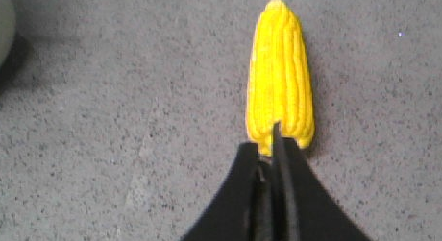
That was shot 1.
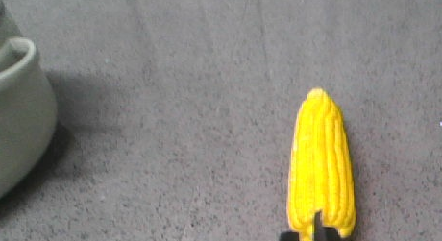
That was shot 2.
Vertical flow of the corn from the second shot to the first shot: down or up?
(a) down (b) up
(b)
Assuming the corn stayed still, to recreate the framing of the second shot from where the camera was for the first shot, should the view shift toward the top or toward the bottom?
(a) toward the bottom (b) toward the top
(b)
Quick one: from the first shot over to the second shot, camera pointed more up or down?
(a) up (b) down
(a)
